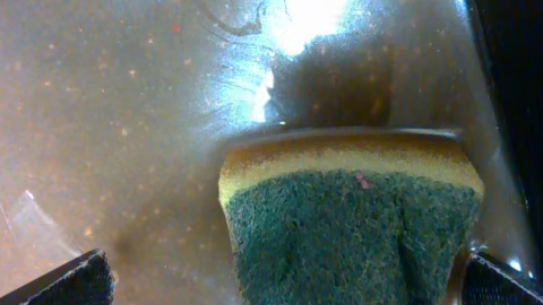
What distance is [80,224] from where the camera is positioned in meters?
0.109

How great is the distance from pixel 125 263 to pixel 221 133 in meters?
0.049

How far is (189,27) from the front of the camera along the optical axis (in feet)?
0.308

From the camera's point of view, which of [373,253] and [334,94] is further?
[334,94]

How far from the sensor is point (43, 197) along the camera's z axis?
109 mm

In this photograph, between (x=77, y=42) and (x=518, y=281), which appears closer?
(x=518, y=281)

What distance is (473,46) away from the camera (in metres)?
0.086

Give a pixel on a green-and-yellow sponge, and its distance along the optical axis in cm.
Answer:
(351,229), 7.0 cm

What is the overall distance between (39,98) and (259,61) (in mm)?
63

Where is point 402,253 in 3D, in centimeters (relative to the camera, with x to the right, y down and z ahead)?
(2.6, 2.0, 7.2)

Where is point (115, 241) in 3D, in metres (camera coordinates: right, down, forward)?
(-0.045, 0.026, 0.109)

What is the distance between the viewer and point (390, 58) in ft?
0.291

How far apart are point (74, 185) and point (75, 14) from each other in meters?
0.048

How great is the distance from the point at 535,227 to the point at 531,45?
4.6cm

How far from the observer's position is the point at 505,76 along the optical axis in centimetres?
8.5

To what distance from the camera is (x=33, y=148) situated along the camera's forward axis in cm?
10.7

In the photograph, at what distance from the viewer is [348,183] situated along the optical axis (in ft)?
0.228
